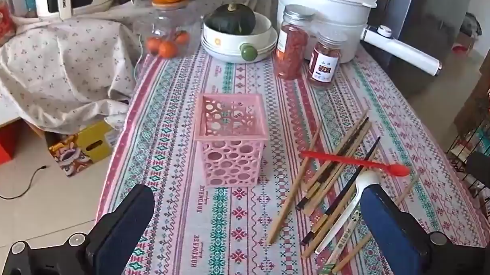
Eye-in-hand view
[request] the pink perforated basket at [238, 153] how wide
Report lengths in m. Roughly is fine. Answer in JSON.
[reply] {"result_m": 0.07}
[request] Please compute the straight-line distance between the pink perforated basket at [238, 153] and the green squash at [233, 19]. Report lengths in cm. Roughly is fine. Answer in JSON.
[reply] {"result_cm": 33}
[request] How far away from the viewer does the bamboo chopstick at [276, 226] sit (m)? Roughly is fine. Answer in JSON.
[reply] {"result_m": 0.27}
